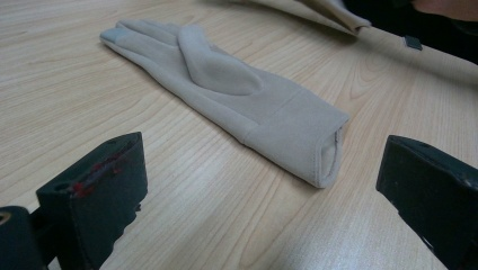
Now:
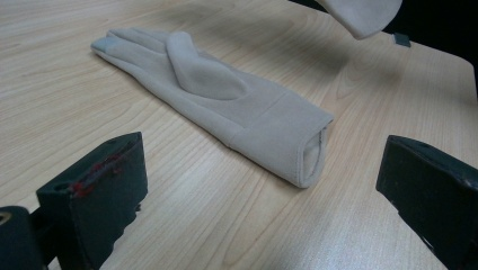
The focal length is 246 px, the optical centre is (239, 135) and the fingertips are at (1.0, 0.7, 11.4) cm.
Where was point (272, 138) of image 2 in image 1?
[288, 136]
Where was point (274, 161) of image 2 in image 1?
[291, 159]
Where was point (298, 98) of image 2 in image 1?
[313, 96]
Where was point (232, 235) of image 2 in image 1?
[248, 235]
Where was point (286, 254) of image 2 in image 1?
[305, 257]
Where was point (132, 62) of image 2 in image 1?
[142, 54]
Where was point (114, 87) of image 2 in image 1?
[123, 78]
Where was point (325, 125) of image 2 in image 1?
[341, 124]
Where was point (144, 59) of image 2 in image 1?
[155, 51]
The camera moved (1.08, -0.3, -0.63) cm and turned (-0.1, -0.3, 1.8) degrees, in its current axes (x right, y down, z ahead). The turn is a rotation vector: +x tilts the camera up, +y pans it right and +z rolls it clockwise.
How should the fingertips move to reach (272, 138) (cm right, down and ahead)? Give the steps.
Same point in image 1: (288, 136)
Lens distortion: small
Corrected for the turn = (288, 136) rotated by (0.1, 0.3, -1.8) degrees = (289, 134)
Disparity in x = 289 - 272 = 17 px
Pixels from centre = 289 - 239 = 50 px
Depth = (focal length · move right - pixels from centre · move ahead) / disparity = (246 · 1.08 - 50 · (-0.63)) / 17 = (265.68 - (-31.5)) / 17 = 297.18 / 17 = 17.5 cm
Right of the camera = (x - centre x) · depth / focal length = (272 - 239) · 17.5 / 246 = 2.3 cm
Down from the camera = (y - centre y) · depth / focal length = (138 - 135) · 17.5 / 246 = 0.2 cm
Offset = (right, down, depth) - fingertips = (2.3, 0.2, 17.5) - (1.0, 0.7, 11.4) = (1.3, -0.5, 6.1) cm
Between the fingers? no
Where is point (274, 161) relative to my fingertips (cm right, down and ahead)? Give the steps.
Same point in image 1: (291, 159)
Lens distortion: small
Corrected for the turn = (291, 159) rotated by (0.1, 0.3, -1.8) degrees = (293, 157)
Disparity in x = 293 - 274 = 19 px
Pixels from centre = 293 - 239 = 54 px
Depth = (focal length · move right - pixels from centre · move ahead) / disparity = (246 · 1.08 - 54 · (-0.63)) / 19 = (265.68 - (-34.02)) / 19 = 299.7 / 19 = 15.8 cm
Right of the camera = (x - centre x) · depth / focal length = (274 - 239) · 15.8 / 246 = 2.2 cm
Down from the camera = (y - centre y) · depth / focal length = (161 - 135) · 15.8 / 246 = 1.7 cm
Offset = (right, down, depth) - fingertips = (2.2, 1.7, 15.8) - (1.0, 0.7, 11.4) = (1.2, 1.0, 4.4) cm
Between the fingers? no
